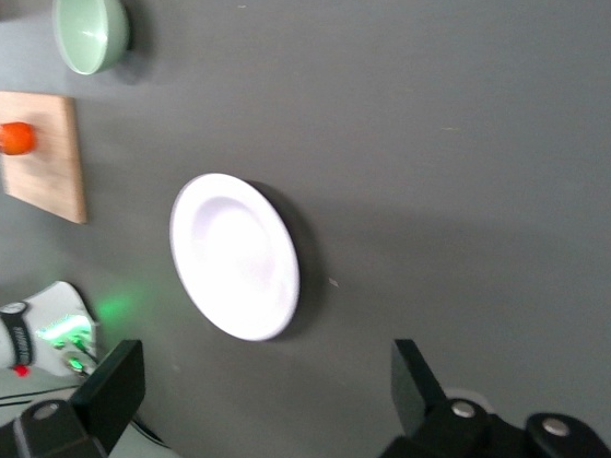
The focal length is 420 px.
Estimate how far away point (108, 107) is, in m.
0.688
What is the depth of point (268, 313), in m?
0.522
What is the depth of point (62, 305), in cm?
87.9
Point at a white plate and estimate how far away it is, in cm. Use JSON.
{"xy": [234, 257], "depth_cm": 56.6}
